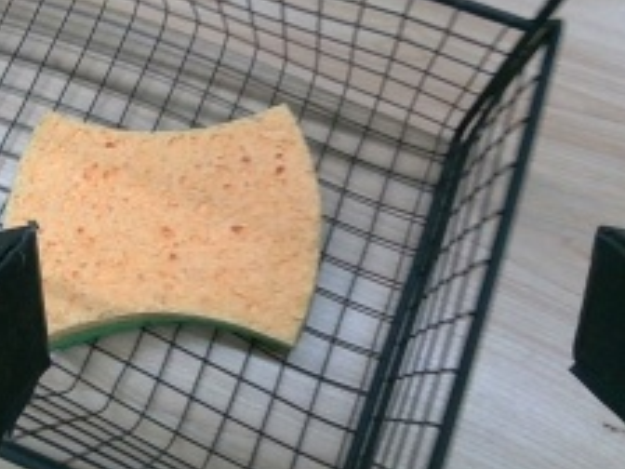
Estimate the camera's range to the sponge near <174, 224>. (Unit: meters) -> Roughly 0.193 m from the viewpoint.
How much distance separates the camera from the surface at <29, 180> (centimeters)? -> 19.4 cm or so.
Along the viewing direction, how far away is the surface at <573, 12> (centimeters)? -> Somewhere near 25.3 cm.
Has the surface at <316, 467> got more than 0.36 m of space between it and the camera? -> No.
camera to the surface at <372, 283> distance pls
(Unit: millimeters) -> The camera is 216 mm from the surface at <372, 283>.
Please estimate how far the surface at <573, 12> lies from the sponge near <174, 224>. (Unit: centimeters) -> approx 18.4 cm
